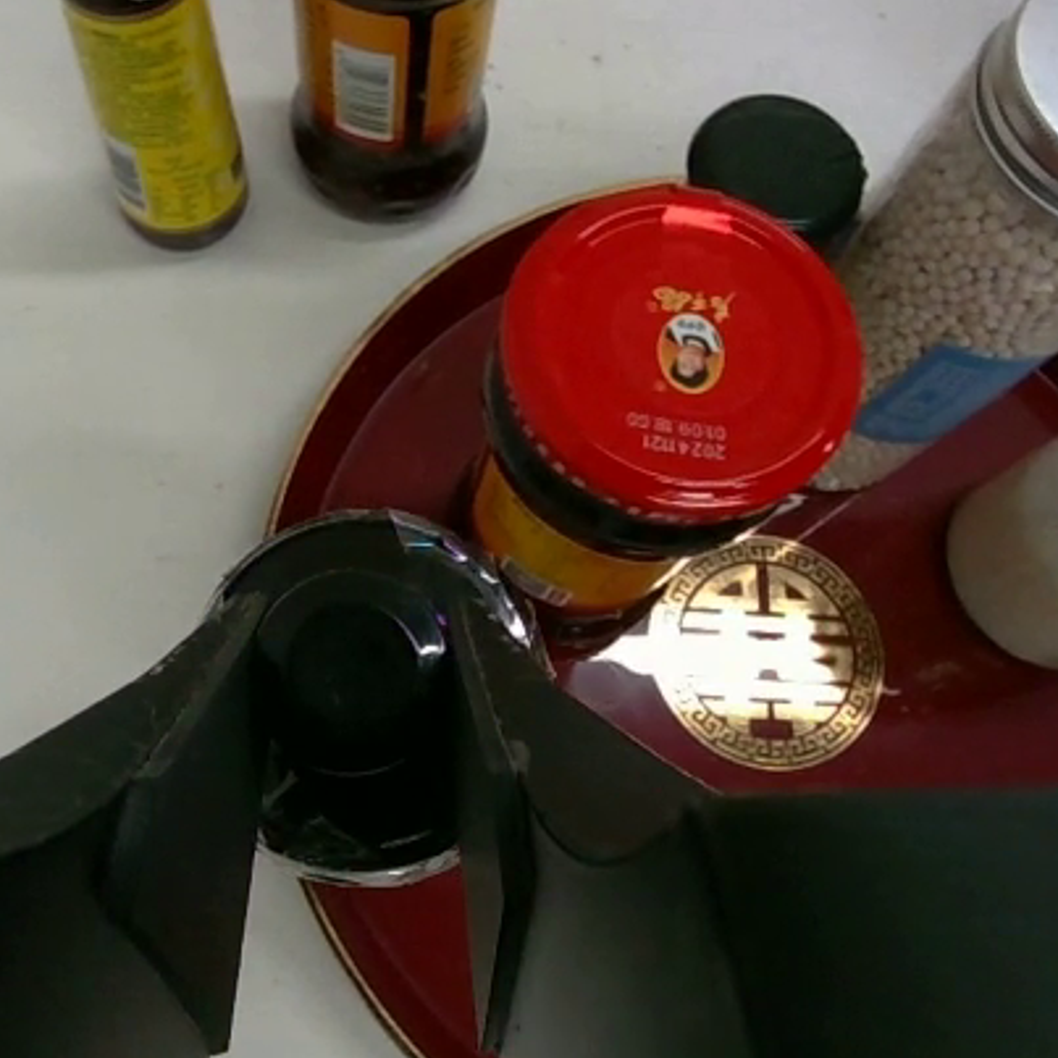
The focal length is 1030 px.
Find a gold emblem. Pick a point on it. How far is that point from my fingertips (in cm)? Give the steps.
Where the fingertips would meet: at (357, 622), depth ≈ 14.9 cm
Gold emblem: at (767, 676), depth ≈ 30.1 cm
Ahead = object depth - fingertip depth = 30.1 - 14.9 = 15.2 cm
Right of the fingertips ≈ 11.6 cm
Down from the fingertips ≈ 3.3 cm
Straight-line distance = sqrt(ahead^2 + right^2 + down^2) = sqrt(15.2^2 + 11.6^2 + 3.3^2) = 19.4 cm
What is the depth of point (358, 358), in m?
0.305
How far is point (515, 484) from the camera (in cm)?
19.9
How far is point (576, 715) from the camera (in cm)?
9.7
